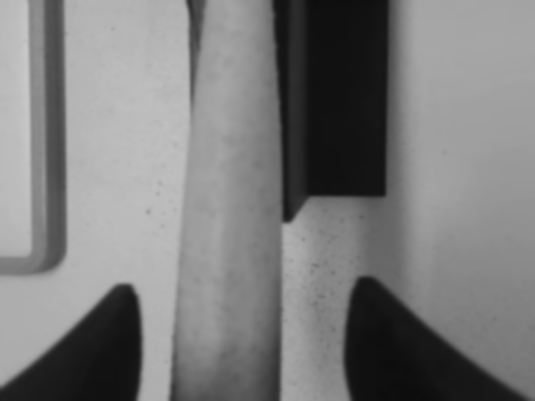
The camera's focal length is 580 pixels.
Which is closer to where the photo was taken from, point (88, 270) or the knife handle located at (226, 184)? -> The knife handle located at (226, 184)
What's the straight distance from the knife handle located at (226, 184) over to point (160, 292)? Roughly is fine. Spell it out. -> Sixteen centimetres
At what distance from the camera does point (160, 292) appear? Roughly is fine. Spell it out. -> Twenty-five centimetres
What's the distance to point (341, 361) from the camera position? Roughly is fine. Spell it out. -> Twenty-four centimetres
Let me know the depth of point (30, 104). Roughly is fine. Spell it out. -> Twenty-four centimetres
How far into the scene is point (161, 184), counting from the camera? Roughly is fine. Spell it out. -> Twenty-four centimetres
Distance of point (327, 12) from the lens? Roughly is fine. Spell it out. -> Twenty-two centimetres
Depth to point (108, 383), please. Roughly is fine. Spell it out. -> Ten centimetres
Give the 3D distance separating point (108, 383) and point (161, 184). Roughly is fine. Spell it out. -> Fifteen centimetres
